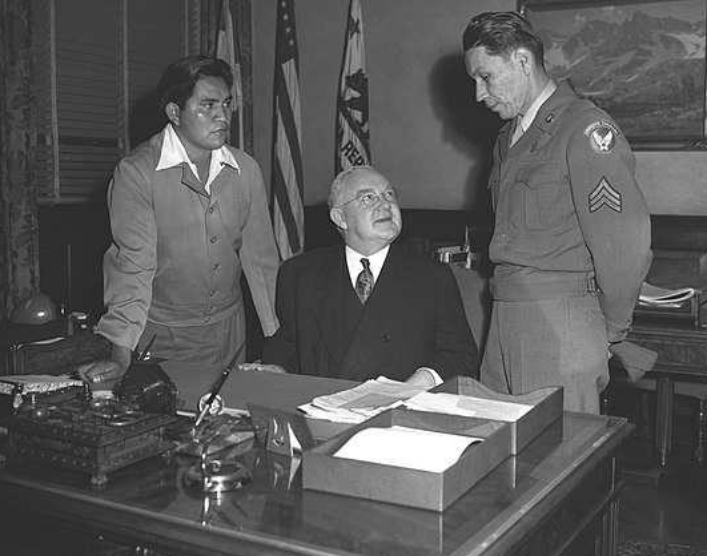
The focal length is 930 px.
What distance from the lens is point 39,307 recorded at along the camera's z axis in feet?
9.56

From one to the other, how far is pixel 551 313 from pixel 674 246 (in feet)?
9.58

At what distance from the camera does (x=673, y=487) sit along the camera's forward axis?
4.16m

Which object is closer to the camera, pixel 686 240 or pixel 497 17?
pixel 497 17

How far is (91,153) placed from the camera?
5.39 m

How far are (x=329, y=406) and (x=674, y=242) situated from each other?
3809 millimetres

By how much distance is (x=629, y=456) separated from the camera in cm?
457

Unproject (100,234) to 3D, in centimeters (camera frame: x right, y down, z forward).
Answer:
(-145, -25, 532)

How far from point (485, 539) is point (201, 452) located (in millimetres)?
586

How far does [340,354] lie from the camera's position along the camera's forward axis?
8.99 feet

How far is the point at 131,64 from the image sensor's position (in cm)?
567

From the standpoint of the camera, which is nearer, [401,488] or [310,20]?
[401,488]

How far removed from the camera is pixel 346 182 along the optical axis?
2778 mm

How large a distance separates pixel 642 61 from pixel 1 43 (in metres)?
3.44

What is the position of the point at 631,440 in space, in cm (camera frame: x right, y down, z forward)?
(147, 86, 489)

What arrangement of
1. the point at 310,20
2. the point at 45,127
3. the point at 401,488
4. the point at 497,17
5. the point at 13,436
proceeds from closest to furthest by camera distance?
the point at 401,488 → the point at 13,436 → the point at 497,17 → the point at 45,127 → the point at 310,20

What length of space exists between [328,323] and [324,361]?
112 millimetres

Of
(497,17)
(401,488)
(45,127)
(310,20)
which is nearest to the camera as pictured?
(401,488)

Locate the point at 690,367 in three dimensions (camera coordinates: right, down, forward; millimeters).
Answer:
(1292, 345, 3543)

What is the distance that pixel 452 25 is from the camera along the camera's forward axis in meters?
5.88

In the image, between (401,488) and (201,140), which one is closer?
(401,488)

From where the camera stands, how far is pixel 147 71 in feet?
19.1

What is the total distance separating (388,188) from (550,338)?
2.13ft
